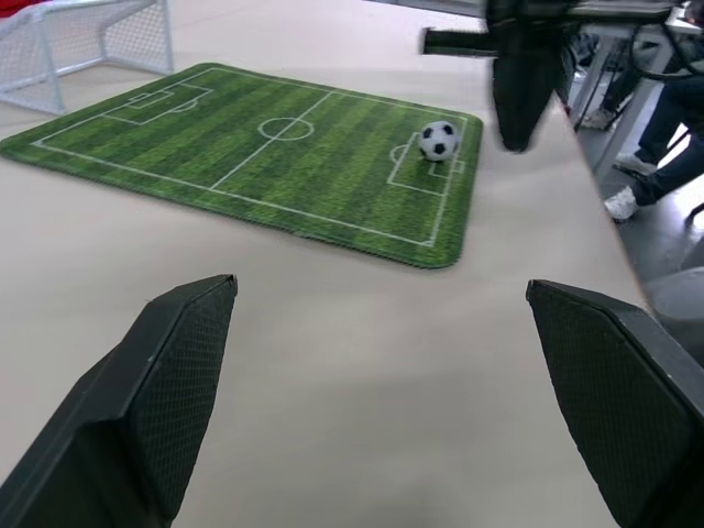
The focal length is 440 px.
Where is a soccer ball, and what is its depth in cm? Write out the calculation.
Pixel: (438, 142)
Edges: (419, 141), (459, 141)
Size in the image = 459 - 419 = 40 px
Real size ~ 2.2 cm
Distance from the camera = focal length * real size / size in the image = 440 * 2.2 / 40 = 24.2 cm
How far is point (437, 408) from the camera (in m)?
0.122
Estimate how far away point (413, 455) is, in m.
0.110
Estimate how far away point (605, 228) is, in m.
0.211
